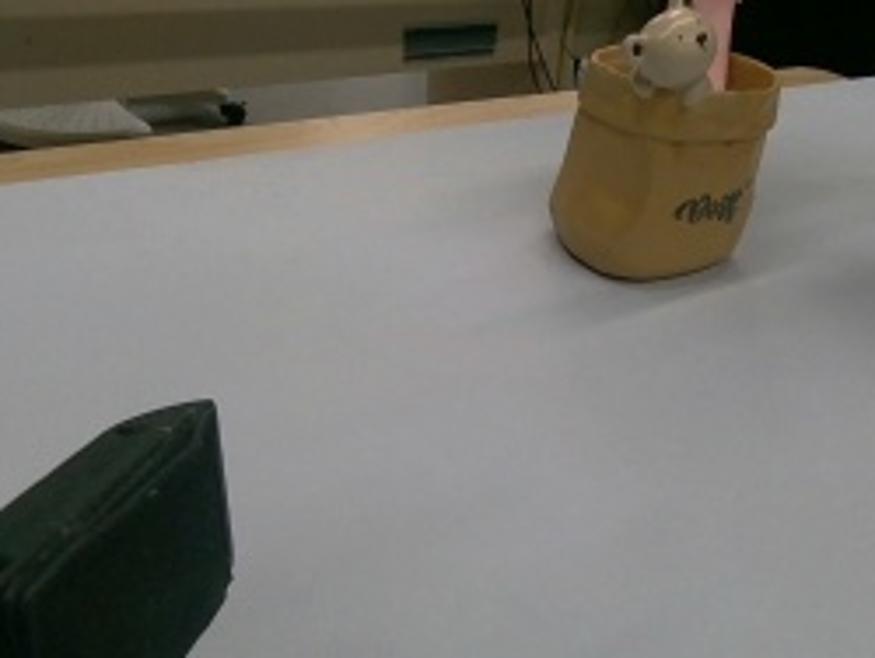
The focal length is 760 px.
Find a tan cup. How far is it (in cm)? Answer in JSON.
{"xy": [656, 183], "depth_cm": 28.9}
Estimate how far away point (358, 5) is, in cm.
142.4
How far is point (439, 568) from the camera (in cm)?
19.2
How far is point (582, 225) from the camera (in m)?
0.309
